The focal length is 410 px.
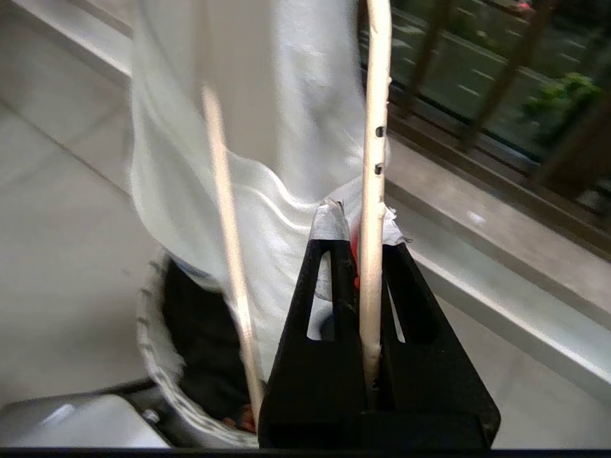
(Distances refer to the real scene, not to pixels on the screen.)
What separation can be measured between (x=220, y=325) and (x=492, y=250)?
0.473 metres

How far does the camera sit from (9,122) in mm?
1115

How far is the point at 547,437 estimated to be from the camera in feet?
2.602

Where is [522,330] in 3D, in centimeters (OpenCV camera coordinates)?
(45.0, 21.1, 83.9)

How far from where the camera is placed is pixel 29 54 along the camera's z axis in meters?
1.256

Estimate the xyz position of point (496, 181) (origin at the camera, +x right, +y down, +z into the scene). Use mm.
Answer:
(335, -83, 712)

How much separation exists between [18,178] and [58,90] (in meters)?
0.317

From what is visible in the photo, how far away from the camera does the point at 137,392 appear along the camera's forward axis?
78.6 cm

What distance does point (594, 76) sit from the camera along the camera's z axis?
0.552m

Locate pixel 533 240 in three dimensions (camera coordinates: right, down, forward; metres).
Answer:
(0.394, 0.019, 0.699)

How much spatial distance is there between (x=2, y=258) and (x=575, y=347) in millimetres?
1212

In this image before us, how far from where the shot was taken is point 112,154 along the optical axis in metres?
1.094

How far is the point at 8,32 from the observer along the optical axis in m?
1.297

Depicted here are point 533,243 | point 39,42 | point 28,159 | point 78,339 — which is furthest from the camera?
point 39,42

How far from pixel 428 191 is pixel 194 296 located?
442 millimetres

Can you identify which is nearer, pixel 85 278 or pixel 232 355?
pixel 232 355

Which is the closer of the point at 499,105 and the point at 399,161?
the point at 499,105

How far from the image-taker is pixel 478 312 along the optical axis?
88.6cm

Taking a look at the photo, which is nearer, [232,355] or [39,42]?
[232,355]

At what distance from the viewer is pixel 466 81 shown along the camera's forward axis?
66.8 cm

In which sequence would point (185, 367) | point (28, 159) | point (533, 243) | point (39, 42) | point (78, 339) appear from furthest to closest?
point (39, 42), point (28, 159), point (78, 339), point (533, 243), point (185, 367)

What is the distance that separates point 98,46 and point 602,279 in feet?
4.344

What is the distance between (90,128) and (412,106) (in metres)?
0.871
